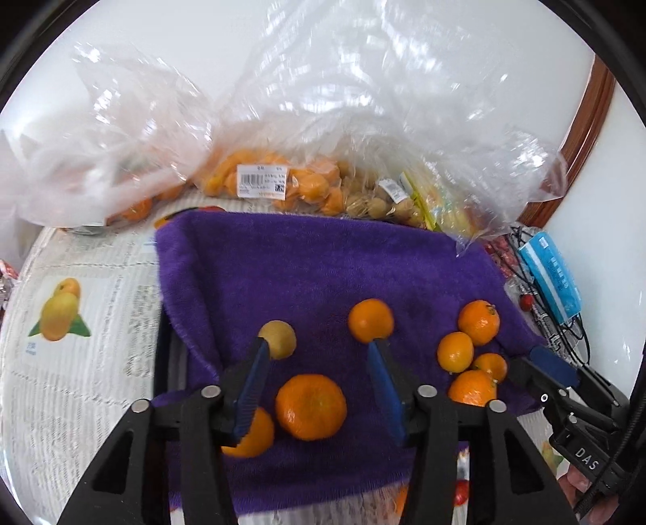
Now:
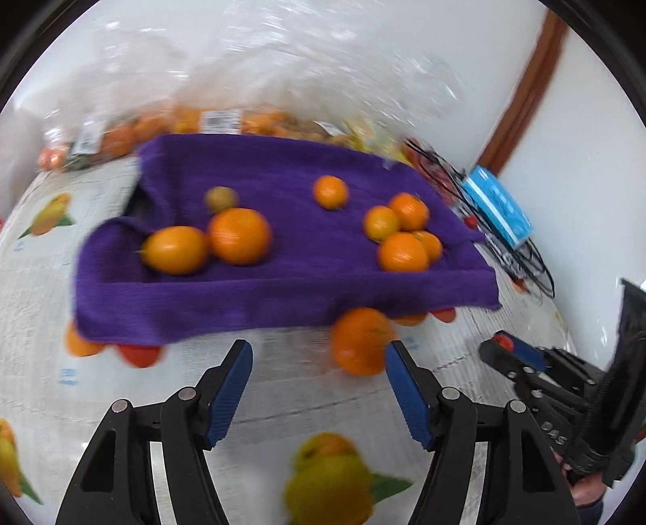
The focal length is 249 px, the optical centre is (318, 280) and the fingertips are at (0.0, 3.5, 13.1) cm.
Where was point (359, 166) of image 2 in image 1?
[426, 247]
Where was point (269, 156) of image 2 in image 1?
[324, 242]
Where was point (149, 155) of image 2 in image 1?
[172, 261]
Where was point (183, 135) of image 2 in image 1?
[215, 215]
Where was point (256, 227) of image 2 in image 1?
[332, 411]
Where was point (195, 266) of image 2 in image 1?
[263, 452]
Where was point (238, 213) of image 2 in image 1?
[309, 387]
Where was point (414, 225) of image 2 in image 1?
[485, 339]
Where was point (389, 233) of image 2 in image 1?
[464, 369]
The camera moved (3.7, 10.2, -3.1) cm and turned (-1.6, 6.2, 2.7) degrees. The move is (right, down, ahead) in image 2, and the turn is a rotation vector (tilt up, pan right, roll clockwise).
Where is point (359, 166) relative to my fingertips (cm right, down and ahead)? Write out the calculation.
In image 1: (426, 247)
Lens distortion: too large to triangulate
Estimated depth ≈ 29.8 cm
Right of the camera ≈ 5.3 cm
Down from the camera ≈ -14.9 cm
From the fingertips = (right, down, depth) − fingertips = (5.3, -14.9, 29.8) − (0.0, 3.5, 13.1) = (5.3, -18.4, 16.7) cm
Between the fingers? no
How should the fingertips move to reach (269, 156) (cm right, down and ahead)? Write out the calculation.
In image 1: (324, 242)
Lens distortion: too large to triangulate
Estimated depth ≈ 25.4 cm
Right of the camera ≈ -5.5 cm
Down from the camera ≈ -14.1 cm
From the fingertips = (right, down, depth) − fingertips = (-5.5, -14.1, 25.4) − (0.0, 3.5, 13.1) = (-5.5, -17.6, 12.3) cm
Between the fingers? no
